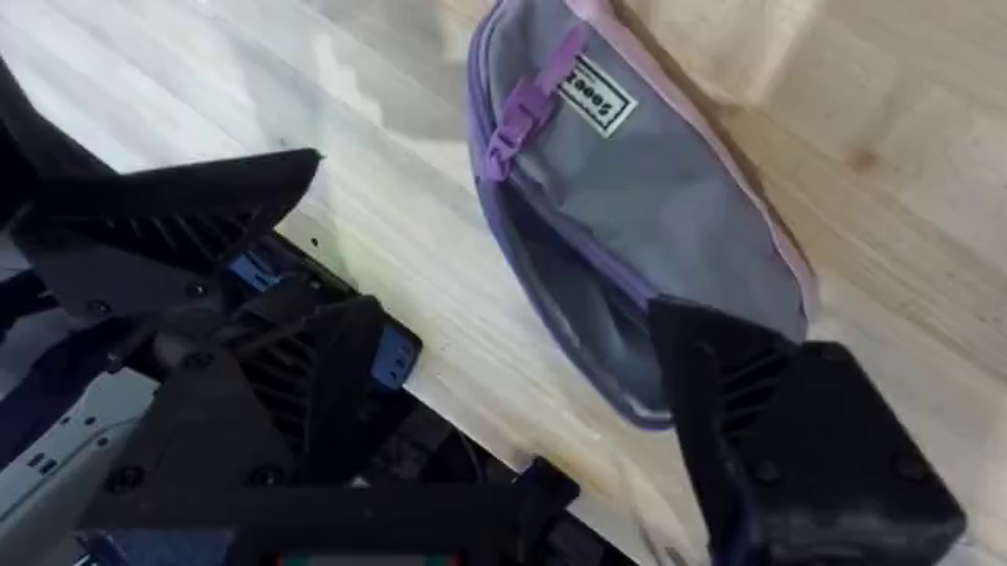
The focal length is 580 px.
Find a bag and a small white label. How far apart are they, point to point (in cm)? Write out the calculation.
Bag: pixel (627, 214), depth ≈ 24.2 cm
Small white label: pixel (603, 102), depth ≈ 23.8 cm
Gap across the image ≈ 4.7 cm
Depth gap = 24.2 − 23.8 = 0.4 cm
Total distance = √(gap across the image² + depth gap²) = √(4.7² + 0.4²) = 4.7 cm
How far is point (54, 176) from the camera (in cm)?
19.9
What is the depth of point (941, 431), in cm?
30.9
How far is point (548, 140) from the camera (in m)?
0.241
